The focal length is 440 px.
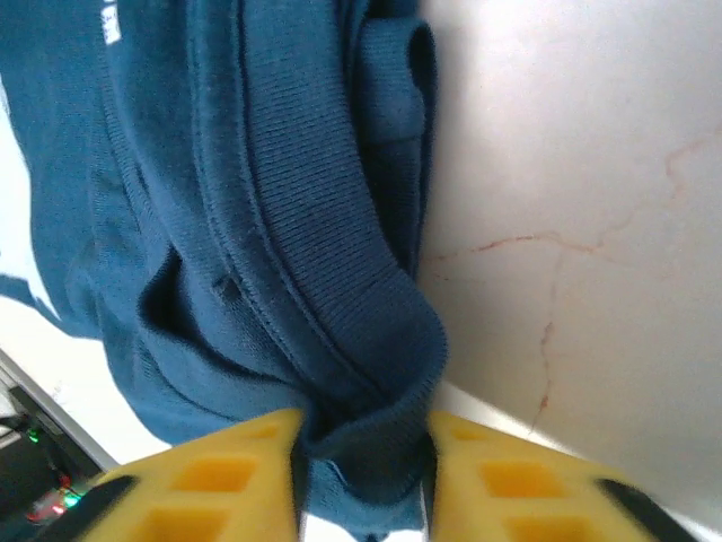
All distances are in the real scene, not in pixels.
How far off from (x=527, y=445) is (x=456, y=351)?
2.6cm

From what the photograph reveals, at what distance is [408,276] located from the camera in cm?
8.9

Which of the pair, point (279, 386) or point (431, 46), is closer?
point (431, 46)

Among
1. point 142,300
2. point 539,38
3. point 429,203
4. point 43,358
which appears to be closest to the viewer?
point 539,38

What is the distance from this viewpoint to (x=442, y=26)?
2.89 inches

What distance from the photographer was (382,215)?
86 millimetres

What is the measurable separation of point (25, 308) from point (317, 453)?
0.336 meters

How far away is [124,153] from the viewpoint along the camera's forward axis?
11.3 cm

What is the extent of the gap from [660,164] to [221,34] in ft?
0.238

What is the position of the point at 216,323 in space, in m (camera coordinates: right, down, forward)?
(-0.032, 0.012, 0.100)

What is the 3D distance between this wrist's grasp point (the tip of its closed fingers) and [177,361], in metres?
0.056

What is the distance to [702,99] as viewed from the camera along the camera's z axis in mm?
57

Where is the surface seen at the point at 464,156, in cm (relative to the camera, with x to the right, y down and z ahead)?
(1.9, -2.0, 7.9)

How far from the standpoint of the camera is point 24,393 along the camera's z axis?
43.5cm

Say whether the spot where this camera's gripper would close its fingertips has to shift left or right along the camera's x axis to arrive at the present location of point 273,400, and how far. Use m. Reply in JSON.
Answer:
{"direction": "left", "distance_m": 0.021}

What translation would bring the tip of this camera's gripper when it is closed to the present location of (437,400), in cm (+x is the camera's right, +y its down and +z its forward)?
(1.7, -0.3, 0.9)

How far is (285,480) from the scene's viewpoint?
0.222ft

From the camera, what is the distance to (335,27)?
0.073 meters

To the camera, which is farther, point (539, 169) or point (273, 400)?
point (273, 400)

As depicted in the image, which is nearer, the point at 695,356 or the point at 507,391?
the point at 695,356

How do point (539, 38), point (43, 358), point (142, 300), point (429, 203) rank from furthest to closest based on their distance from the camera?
point (43, 358) → point (142, 300) → point (429, 203) → point (539, 38)

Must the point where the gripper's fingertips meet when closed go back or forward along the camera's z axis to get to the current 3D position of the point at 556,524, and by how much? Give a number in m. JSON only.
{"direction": "back", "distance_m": 0.036}

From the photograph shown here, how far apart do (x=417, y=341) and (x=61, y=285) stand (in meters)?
0.144

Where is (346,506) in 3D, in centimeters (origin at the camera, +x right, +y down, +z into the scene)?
(-0.3, 5.0, 9.5)

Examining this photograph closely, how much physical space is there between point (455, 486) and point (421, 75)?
6.6 cm

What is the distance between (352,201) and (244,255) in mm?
22

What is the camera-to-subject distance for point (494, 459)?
0.231 feet
